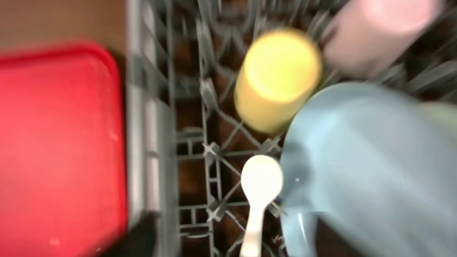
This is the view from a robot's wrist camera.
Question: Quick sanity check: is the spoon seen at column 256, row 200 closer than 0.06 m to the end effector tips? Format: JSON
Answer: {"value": false}

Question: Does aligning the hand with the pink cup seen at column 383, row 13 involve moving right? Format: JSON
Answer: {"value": true}

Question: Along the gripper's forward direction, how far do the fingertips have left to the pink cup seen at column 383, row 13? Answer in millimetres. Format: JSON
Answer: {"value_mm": 153}

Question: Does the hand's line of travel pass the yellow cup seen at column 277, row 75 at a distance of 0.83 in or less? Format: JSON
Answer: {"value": false}

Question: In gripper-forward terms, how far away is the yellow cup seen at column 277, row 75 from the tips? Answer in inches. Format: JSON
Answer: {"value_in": 5}

